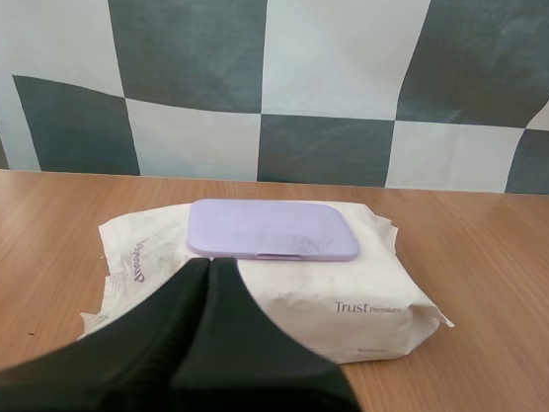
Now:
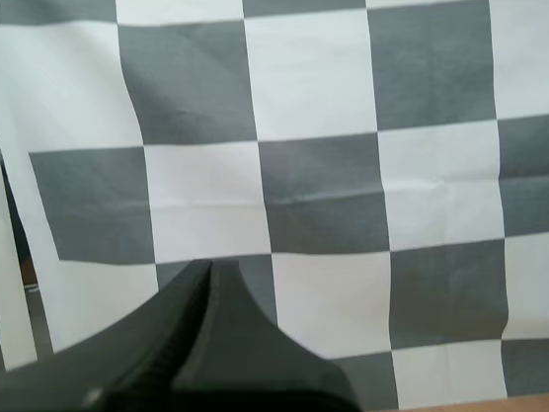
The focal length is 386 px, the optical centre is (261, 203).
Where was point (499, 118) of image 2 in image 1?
out of view
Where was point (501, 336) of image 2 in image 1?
[526, 124]
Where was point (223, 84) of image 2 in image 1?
out of view
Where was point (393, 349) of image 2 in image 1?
[397, 119]
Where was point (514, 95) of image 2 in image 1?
out of view
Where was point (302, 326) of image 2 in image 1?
[295, 68]
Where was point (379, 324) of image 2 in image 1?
[390, 83]
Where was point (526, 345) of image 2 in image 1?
out of view
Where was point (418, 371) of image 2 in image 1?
[418, 150]
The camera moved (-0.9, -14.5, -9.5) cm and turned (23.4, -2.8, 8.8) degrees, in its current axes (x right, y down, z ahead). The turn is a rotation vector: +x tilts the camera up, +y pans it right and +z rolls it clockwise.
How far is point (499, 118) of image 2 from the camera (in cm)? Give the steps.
In image 1: out of view, so can't triangulate
Depth by eye: about 48.4 cm
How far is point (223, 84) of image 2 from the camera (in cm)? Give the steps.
In image 1: out of view, so can't triangulate
Depth by eye: about 47.7 cm
